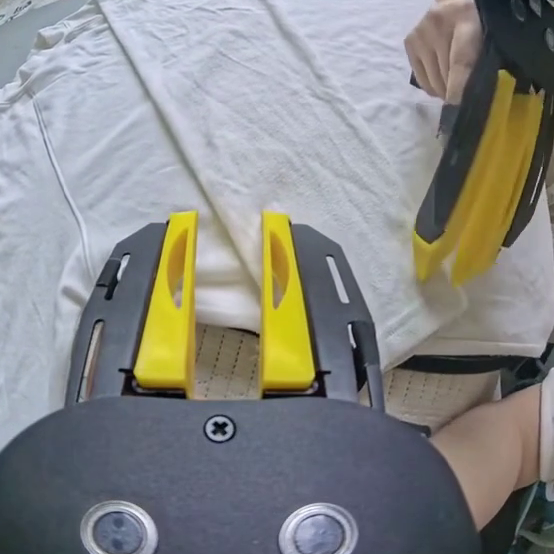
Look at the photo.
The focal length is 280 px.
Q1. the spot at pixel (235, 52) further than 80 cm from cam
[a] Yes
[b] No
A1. b

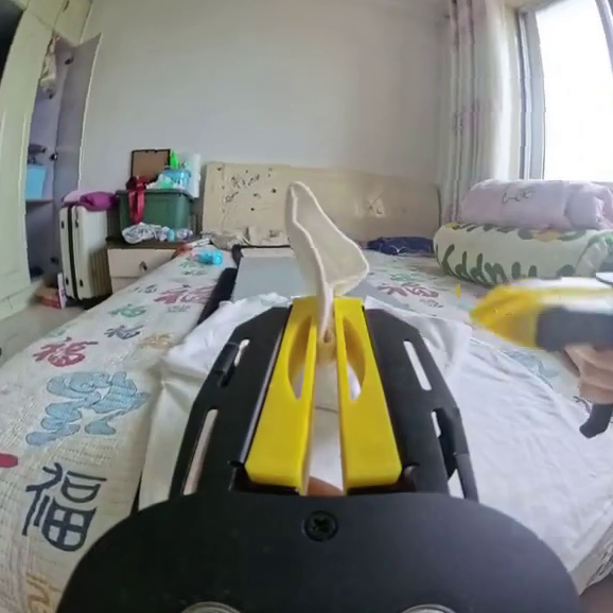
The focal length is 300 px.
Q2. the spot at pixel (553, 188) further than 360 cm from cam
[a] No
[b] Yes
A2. a

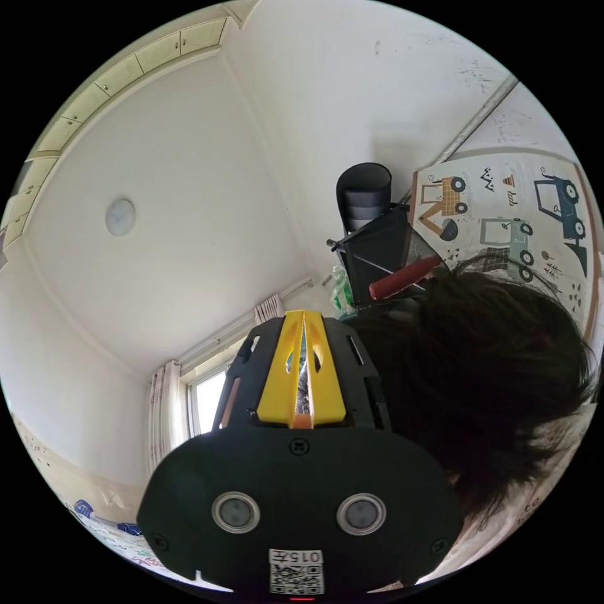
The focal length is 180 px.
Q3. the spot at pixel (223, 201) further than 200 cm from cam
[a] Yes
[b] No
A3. a

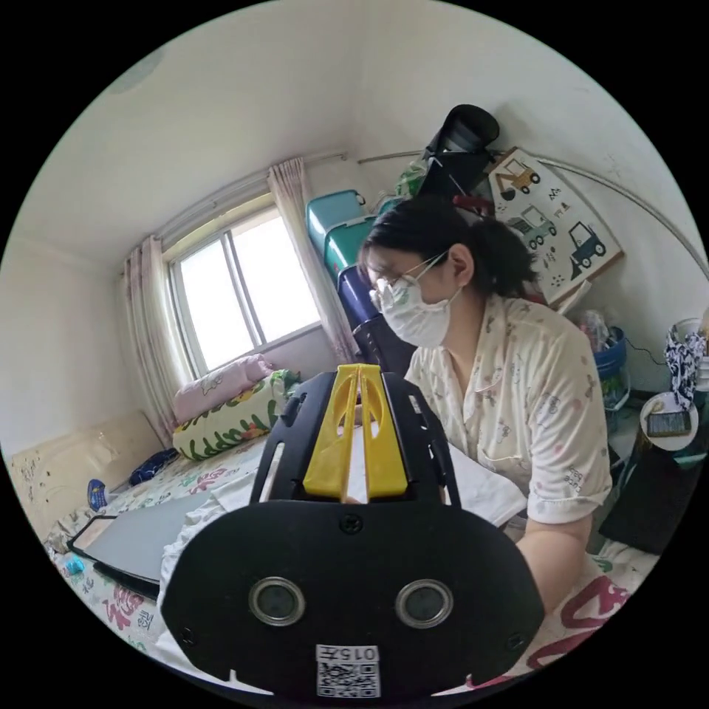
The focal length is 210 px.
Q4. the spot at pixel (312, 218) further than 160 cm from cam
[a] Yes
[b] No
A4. a

